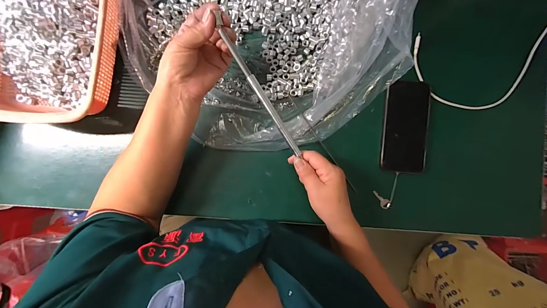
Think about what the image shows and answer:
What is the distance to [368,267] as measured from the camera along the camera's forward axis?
350 millimetres

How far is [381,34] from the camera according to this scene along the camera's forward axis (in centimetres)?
38.7

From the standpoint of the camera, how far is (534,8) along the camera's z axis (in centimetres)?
41.2

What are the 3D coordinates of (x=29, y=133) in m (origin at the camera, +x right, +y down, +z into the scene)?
(-0.424, -0.036, 0.414)

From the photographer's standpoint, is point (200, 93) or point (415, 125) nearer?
point (200, 93)

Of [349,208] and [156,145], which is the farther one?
[349,208]

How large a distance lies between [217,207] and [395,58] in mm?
387

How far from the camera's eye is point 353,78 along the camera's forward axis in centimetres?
39.4

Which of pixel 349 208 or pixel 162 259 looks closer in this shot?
pixel 162 259

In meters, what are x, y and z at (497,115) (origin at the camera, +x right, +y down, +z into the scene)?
(0.437, -0.075, 0.464)

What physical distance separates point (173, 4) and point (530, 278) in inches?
51.59

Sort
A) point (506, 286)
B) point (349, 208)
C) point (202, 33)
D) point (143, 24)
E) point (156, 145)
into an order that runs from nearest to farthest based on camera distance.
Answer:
point (202, 33)
point (156, 145)
point (349, 208)
point (143, 24)
point (506, 286)

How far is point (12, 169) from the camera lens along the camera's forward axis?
1.329ft

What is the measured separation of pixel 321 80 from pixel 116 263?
0.372 metres

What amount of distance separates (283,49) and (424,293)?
4.113 ft

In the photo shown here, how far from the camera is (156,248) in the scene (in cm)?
24.9

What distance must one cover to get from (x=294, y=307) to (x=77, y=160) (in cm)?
42.0

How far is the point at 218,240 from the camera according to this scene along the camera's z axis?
273mm

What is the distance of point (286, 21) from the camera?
0.416 meters

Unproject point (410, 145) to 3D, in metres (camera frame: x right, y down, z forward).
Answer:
(0.258, -0.016, 0.448)

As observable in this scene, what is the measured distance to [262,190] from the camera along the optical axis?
420 millimetres

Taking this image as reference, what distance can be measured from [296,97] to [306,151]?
108 mm

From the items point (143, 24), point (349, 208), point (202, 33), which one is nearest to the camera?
point (202, 33)
